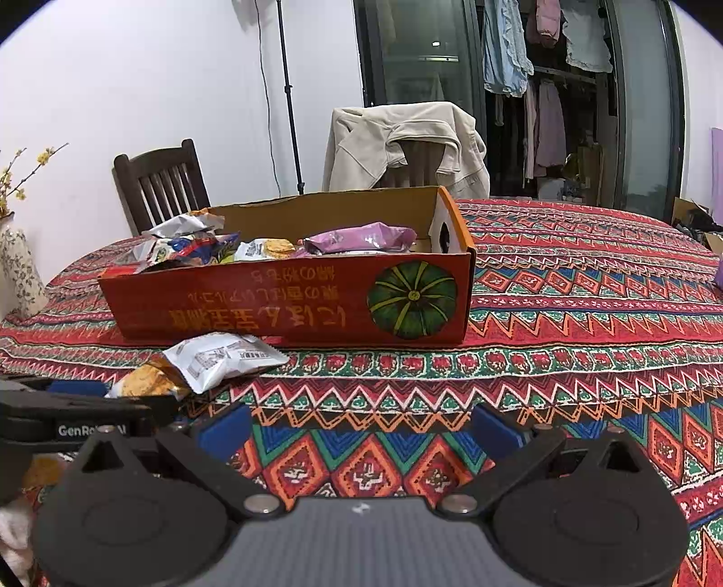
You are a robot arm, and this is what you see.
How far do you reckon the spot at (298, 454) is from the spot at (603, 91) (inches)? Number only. 165
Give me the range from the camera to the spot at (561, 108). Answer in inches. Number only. 95
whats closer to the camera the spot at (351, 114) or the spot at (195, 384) spot at (195, 384)
